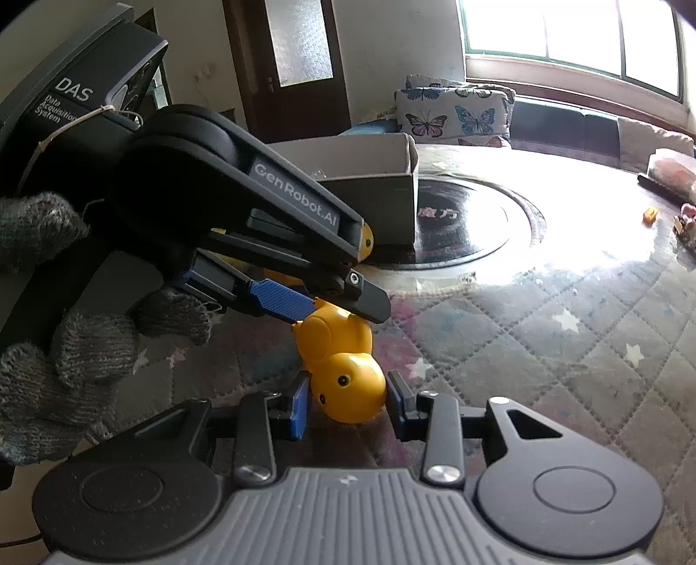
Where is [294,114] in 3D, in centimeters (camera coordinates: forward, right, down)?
(220.2, -41.1, -146.0)

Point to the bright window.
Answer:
(565, 38)

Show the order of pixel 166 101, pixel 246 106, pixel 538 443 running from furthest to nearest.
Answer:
pixel 166 101
pixel 246 106
pixel 538 443

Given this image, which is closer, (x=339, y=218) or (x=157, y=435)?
(x=157, y=435)

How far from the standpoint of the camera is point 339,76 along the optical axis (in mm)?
1775

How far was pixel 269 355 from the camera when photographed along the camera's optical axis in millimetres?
209

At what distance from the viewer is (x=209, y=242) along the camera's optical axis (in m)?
0.109

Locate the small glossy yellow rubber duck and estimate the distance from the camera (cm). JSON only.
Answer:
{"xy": [344, 364], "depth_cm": 13.2}

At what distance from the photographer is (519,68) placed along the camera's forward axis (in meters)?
1.676

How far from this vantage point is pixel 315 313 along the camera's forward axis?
0.509 ft

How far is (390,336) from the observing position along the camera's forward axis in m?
0.208

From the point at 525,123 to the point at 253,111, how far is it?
1.934m

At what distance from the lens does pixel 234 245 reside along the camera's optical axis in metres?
0.112

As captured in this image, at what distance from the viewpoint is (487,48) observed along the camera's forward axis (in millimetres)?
1770

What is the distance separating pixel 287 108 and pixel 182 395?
8.453 feet

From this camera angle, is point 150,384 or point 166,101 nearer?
point 150,384

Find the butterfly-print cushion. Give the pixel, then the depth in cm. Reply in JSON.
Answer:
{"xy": [451, 112], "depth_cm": 137.7}

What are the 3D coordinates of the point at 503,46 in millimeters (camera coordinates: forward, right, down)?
(1707, 1226, -1987)

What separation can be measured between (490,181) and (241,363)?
0.404 metres

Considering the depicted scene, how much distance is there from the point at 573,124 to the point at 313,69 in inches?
75.10
